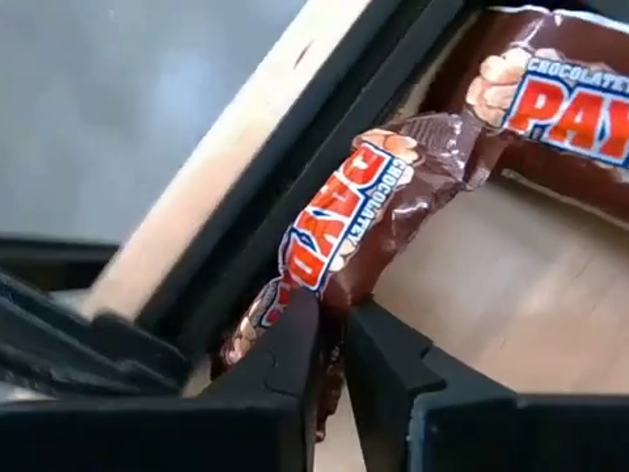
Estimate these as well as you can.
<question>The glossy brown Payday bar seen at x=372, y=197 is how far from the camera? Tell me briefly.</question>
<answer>Looks like 9.6 cm.</answer>
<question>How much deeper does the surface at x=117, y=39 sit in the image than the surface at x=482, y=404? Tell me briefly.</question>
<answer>Looks like 108.6 cm.</answer>
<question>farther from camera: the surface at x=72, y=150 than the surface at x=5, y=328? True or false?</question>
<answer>true</answer>
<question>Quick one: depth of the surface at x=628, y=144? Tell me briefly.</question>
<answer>Roughly 9.5 cm from the viewpoint.</answer>
